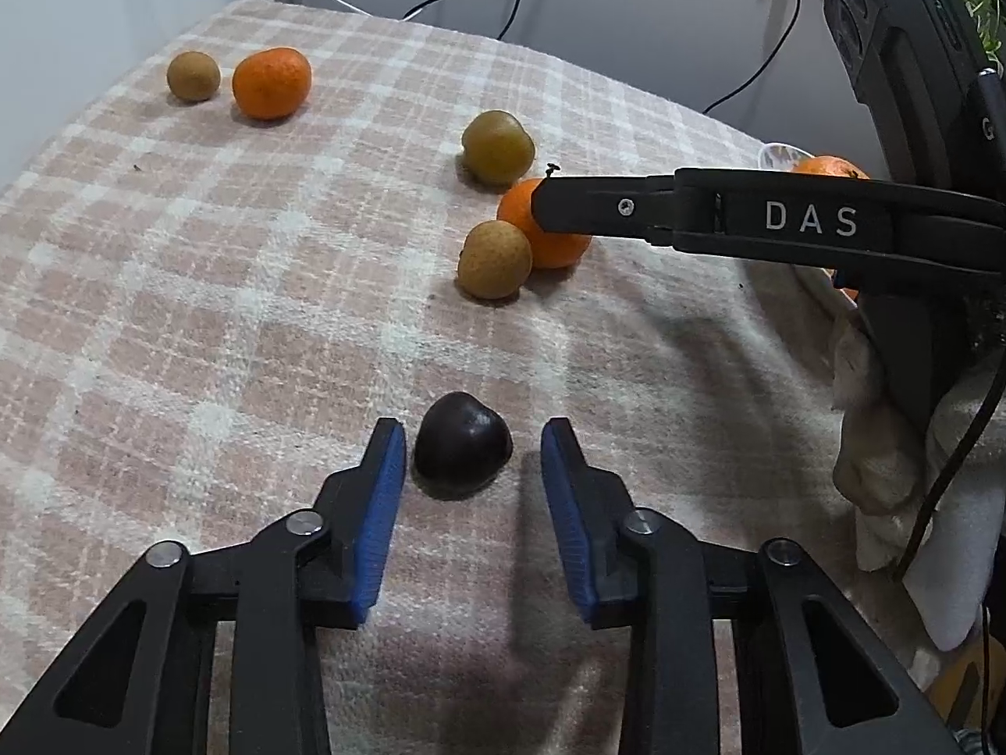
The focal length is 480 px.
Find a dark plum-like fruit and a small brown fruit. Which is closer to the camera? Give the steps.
Dark plum-like fruit: pixel (462, 443), depth ~ 11.3 cm
Small brown fruit: pixel (193, 76), depth ~ 18.9 cm
Compare the depths: 11.3 < 18.9
Closer to the camera: dark plum-like fruit
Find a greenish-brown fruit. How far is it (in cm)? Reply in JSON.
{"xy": [497, 147], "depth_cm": 19.3}
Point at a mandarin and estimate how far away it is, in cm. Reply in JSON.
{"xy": [271, 83], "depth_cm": 18.8}
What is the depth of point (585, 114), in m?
0.27
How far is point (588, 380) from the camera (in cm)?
15.3
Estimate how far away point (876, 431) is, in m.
0.10
